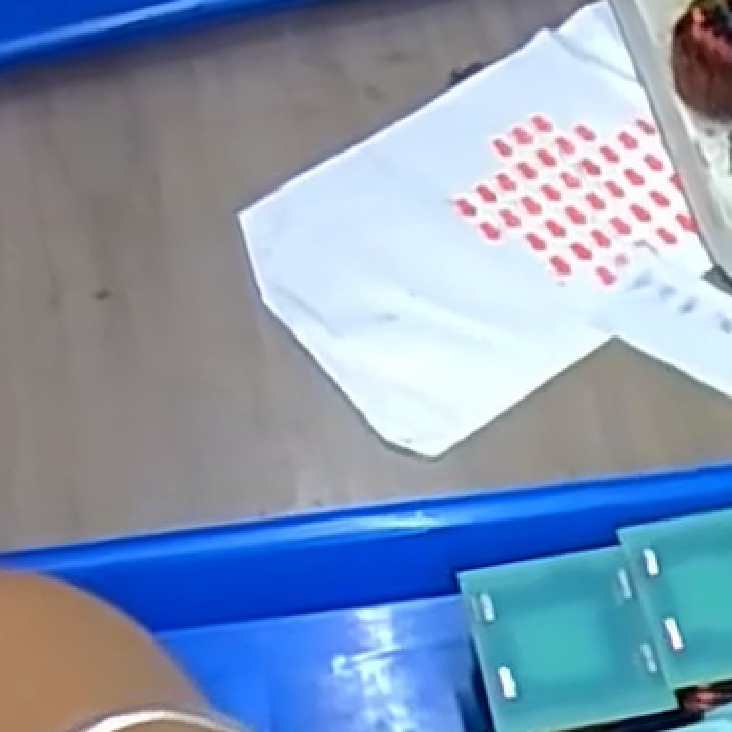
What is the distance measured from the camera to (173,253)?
52.1cm

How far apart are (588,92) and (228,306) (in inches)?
6.32

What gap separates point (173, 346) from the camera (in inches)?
19.87

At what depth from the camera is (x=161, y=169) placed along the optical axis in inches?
21.20

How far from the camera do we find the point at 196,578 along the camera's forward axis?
0.424 metres

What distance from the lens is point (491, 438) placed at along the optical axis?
475mm

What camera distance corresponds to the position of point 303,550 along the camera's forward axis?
0.426 meters

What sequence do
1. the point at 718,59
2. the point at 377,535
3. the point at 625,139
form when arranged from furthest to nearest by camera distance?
the point at 625,139 > the point at 718,59 > the point at 377,535

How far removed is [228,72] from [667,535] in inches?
10.39

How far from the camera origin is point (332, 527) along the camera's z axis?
0.428 m

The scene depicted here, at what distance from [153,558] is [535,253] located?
0.179 m

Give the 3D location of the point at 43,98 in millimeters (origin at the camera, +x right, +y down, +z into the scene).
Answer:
(-123, -102, 562)

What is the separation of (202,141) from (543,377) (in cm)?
15.6

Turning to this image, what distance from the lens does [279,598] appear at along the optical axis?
427 millimetres

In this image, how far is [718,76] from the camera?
49.8cm

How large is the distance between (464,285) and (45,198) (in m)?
0.154

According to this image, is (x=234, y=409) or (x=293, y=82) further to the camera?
(x=293, y=82)

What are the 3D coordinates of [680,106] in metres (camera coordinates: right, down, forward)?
(0.112, -0.092, 0.521)

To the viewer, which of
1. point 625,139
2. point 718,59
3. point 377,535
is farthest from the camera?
point 625,139

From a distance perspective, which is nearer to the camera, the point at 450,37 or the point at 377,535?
the point at 377,535

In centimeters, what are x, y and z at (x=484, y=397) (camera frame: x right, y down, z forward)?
(3.9, 1.0, 48.7)

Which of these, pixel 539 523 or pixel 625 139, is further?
pixel 625 139

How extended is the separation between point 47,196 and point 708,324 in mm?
238
